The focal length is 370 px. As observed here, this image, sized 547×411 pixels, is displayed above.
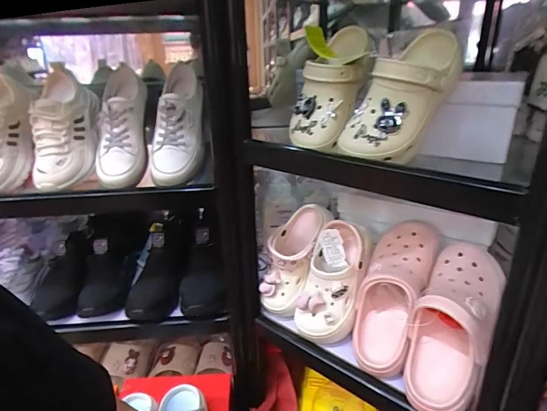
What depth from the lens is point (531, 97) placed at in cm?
64.9

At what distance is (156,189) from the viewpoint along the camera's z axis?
63.4 centimetres

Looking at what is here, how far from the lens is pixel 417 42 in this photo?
0.516 m

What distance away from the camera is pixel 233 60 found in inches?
23.10

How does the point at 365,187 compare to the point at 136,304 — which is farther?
the point at 136,304

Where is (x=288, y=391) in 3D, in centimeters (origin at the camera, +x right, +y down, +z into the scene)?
(3.4, 42.1, 83.8)

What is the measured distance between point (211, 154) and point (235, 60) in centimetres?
17.5

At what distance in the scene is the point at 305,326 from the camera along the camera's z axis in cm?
66.3

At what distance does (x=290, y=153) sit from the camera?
55.6cm

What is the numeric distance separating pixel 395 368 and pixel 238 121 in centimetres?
46.3

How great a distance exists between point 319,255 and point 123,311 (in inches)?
16.19

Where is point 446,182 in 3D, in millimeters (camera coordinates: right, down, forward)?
(194, -26, 414)

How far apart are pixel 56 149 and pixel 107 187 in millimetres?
107

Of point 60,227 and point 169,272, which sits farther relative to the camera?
point 60,227

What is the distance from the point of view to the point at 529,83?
0.651 m

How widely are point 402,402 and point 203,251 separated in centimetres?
46.5

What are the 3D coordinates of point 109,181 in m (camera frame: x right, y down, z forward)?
(-0.286, -0.042, 0.645)

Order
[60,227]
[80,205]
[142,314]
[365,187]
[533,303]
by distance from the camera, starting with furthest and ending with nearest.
1. [60,227]
2. [142,314]
3. [80,205]
4. [365,187]
5. [533,303]

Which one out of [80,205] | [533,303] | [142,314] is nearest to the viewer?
[533,303]

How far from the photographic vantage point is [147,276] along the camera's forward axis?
77.4 centimetres

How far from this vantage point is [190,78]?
0.717m

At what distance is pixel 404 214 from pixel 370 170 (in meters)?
0.291

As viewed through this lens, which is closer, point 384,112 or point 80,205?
point 384,112
